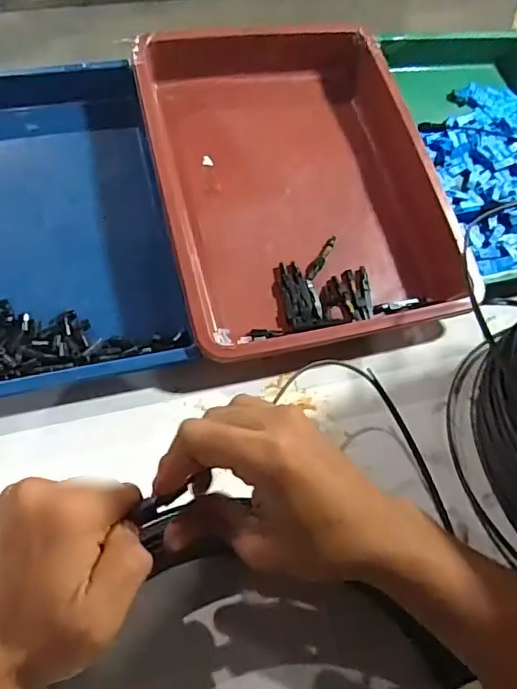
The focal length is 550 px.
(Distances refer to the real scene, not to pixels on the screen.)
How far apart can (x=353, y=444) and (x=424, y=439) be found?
0.178ft

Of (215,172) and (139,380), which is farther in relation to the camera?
(215,172)

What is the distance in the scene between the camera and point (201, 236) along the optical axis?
520mm

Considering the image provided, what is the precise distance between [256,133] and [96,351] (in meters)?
0.287

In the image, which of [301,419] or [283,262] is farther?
[283,262]

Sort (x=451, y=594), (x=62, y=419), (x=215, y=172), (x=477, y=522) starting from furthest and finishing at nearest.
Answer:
1. (x=215, y=172)
2. (x=62, y=419)
3. (x=477, y=522)
4. (x=451, y=594)

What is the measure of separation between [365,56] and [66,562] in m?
0.566

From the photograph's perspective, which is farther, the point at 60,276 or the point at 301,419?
the point at 60,276

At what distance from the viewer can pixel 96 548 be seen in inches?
10.39

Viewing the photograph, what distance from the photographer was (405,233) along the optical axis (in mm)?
564

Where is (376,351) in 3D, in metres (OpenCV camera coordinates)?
(0.109, 0.006, 0.513)

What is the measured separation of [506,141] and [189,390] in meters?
0.455

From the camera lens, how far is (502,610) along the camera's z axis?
278 millimetres

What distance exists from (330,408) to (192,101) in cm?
34.8

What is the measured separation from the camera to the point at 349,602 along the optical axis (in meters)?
0.355

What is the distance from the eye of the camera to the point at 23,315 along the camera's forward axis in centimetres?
45.9

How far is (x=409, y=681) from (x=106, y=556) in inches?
7.68

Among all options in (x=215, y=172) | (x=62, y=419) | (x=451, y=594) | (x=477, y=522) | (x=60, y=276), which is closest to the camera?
(x=451, y=594)

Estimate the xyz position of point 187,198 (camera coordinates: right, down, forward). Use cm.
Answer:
(-7.0, -14.5, 52.9)

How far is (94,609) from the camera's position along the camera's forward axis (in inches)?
9.78

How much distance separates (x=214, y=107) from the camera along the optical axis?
0.562 metres

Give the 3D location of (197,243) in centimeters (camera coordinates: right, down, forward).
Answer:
(-5.9, -9.7, 51.7)

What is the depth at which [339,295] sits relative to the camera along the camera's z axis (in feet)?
1.716
